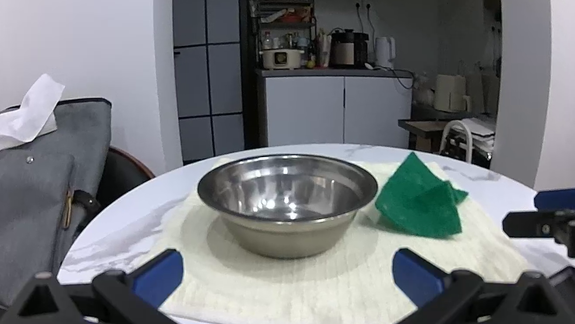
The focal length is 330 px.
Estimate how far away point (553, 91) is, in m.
0.77
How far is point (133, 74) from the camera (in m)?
0.59
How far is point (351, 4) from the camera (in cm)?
213.2
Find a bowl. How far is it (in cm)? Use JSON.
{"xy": [288, 203], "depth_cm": 32.2}
